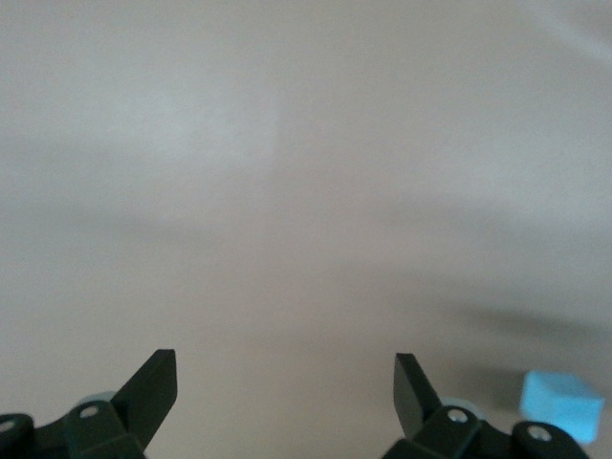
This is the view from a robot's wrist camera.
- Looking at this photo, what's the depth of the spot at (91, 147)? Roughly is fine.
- Somewhere near 0.50m.
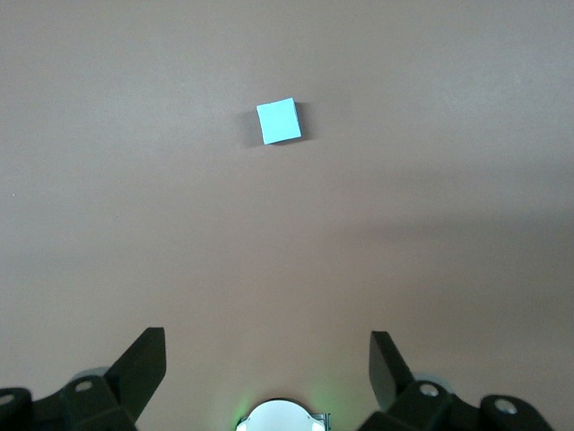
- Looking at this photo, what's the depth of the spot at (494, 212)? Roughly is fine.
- Somewhere near 0.61m.
